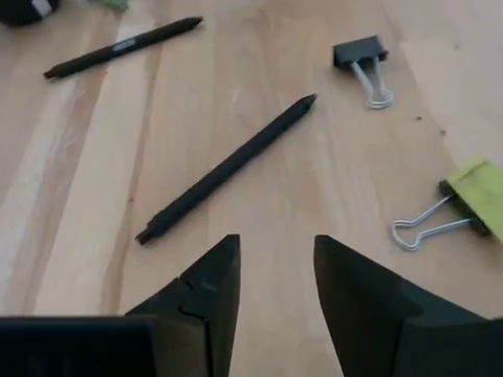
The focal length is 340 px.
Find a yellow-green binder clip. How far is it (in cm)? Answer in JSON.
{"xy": [478, 190], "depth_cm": 16.1}
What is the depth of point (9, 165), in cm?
24.0
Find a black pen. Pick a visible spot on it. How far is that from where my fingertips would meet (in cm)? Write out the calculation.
Where the fingertips would meet: pixel (276, 248), depth ~ 10.9 cm
Black pen: pixel (180, 26), depth ~ 29.6 cm
Forward = object depth - fingertip depth = 29.6 - 10.9 = 18.7 cm
Right of the fingertips ~ -6.6 cm
Down from the fingertips ~ -16.2 cm
Straight-line distance = sqrt(forward**2 + right**2 + down**2) = sqrt(18.7**2 + (-6.6)**2 + (-16.2)**2) = 25.6 cm
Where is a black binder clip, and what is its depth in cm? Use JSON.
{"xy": [359, 56], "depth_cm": 23.0}
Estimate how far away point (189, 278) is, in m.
0.074
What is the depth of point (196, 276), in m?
0.074
